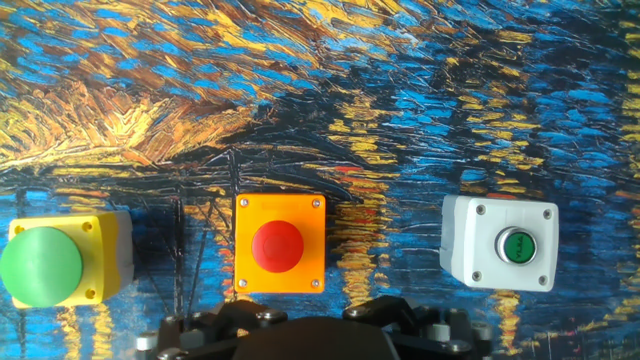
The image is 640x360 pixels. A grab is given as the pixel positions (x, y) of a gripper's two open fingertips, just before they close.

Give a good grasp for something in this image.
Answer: [[229, 240], [333, 241]]

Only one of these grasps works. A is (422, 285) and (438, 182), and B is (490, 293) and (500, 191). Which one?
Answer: B

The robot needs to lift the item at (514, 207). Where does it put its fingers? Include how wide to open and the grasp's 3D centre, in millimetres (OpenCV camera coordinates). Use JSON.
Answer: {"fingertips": [[498, 189], [501, 293]], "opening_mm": 86, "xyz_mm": [147, 55, 378]}

